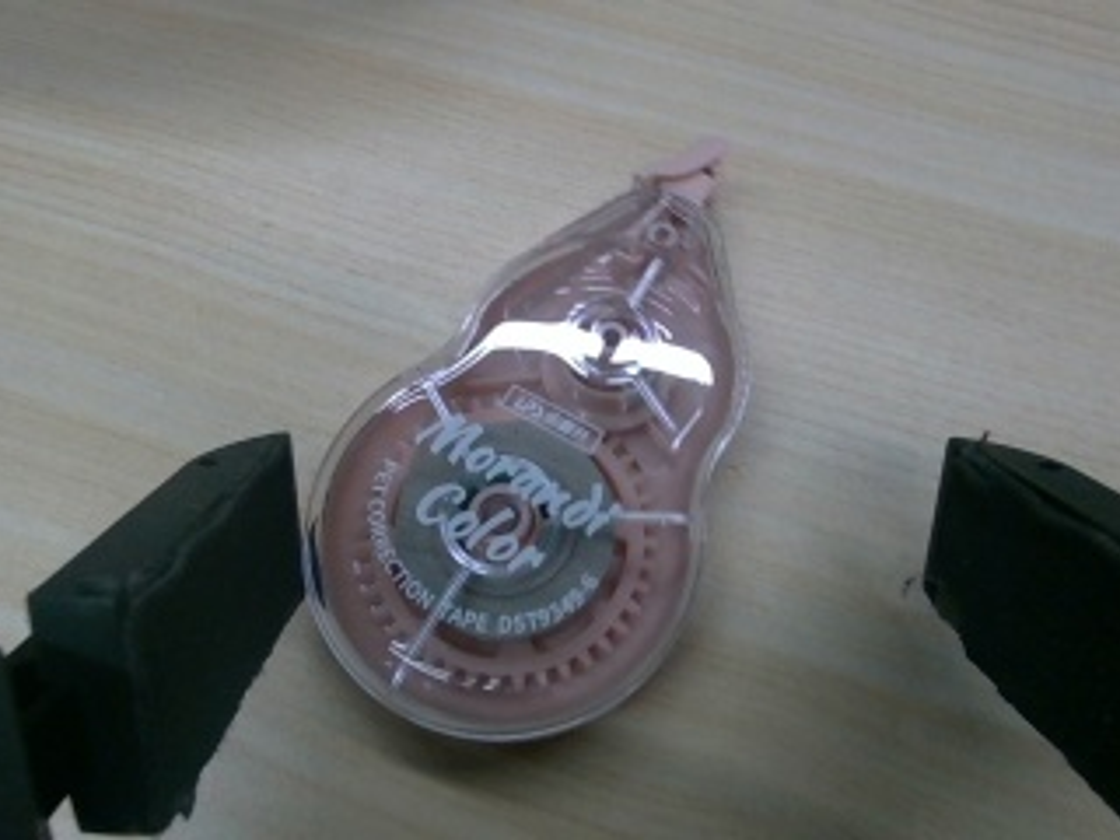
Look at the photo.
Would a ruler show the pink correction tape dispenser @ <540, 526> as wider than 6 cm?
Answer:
No
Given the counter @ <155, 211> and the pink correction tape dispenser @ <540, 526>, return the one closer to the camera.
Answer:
For the counter @ <155, 211> versus the pink correction tape dispenser @ <540, 526>, closer to the camera is the pink correction tape dispenser.
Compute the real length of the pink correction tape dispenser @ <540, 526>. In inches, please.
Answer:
Physically, the pink correction tape dispenser @ <540, 526> is about 2.7 in in length.
